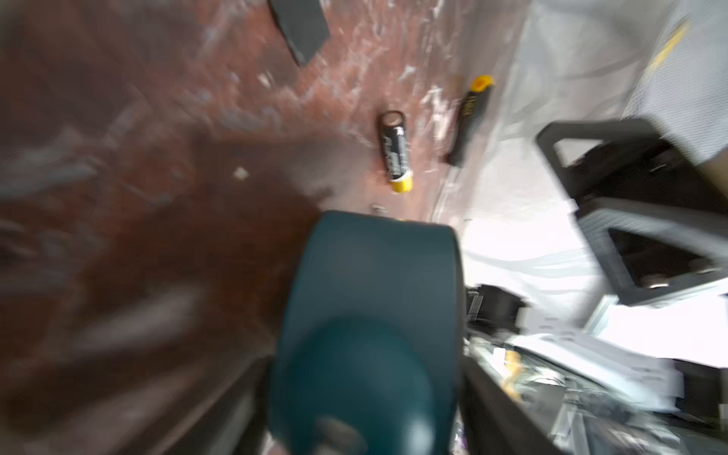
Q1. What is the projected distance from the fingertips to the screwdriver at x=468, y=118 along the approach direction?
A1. Around 22 centimeters forward.

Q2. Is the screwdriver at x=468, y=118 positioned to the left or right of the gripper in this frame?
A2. The screwdriver at x=468, y=118? right.

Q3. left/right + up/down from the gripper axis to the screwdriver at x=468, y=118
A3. Shift 11 centimeters right and 6 centimeters up.

